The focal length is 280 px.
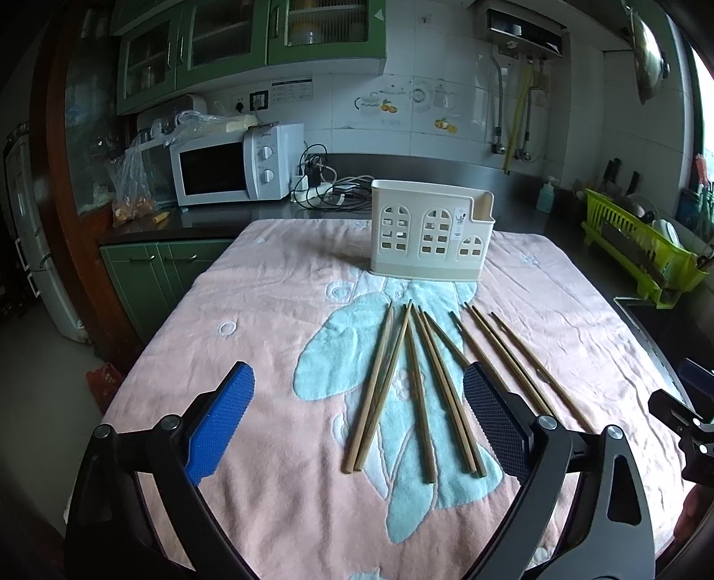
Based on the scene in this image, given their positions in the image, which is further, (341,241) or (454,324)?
(341,241)

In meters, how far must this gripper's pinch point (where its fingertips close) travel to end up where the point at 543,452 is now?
0.09

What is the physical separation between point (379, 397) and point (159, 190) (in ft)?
3.88

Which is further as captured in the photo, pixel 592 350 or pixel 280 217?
pixel 280 217

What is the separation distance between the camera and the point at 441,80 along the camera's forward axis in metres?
0.85

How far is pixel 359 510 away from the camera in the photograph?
0.16 m

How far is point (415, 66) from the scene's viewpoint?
0.83 meters

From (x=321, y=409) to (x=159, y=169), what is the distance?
3.820ft

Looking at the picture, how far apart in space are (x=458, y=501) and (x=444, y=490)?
0.057ft

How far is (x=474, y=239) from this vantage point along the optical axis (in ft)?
1.31

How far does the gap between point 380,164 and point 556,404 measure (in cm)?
106.9

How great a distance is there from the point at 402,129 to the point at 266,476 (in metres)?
1.18

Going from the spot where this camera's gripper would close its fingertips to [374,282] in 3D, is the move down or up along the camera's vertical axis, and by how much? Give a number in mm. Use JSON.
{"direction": "up", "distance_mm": 44}

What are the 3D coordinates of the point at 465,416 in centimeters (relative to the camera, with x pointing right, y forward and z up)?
(10.2, 23.1, -12.3)

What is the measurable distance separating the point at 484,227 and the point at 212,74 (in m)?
0.95

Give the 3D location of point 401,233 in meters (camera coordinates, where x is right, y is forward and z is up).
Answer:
(0.063, 0.407, 0.083)

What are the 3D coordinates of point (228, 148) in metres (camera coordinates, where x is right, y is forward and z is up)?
(-0.418, 0.723, 0.446)

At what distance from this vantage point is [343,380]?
0.28 m

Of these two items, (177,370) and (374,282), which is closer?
(177,370)

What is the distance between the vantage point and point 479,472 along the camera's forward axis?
0.601 ft

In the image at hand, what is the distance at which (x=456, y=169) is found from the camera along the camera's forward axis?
1.06 m

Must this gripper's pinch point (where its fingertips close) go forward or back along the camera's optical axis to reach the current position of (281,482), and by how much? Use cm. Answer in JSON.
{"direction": "forward", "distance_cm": 4.7}

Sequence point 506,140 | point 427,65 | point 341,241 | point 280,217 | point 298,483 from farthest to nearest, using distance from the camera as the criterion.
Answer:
point 506,140 > point 427,65 > point 280,217 > point 341,241 > point 298,483

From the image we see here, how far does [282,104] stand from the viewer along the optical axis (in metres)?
0.94

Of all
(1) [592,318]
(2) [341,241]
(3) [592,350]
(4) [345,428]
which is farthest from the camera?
(2) [341,241]

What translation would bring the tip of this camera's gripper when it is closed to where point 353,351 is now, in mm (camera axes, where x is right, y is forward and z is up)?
(-7, 177, -37)

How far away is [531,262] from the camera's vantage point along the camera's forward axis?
1.661 feet
